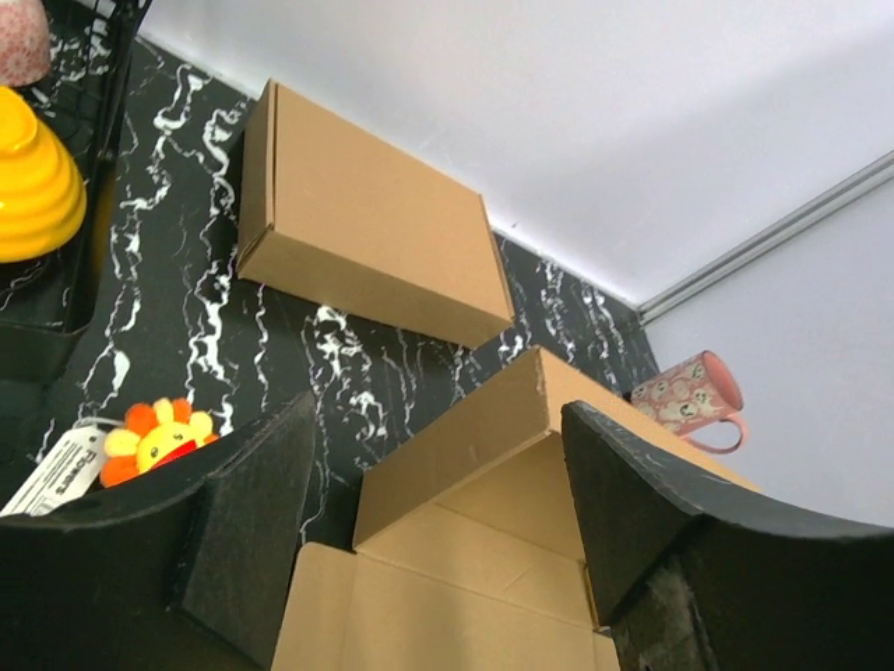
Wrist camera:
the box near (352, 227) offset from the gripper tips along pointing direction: 11.1 inches
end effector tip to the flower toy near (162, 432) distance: 9.0 inches
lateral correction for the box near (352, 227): 3.1 inches left
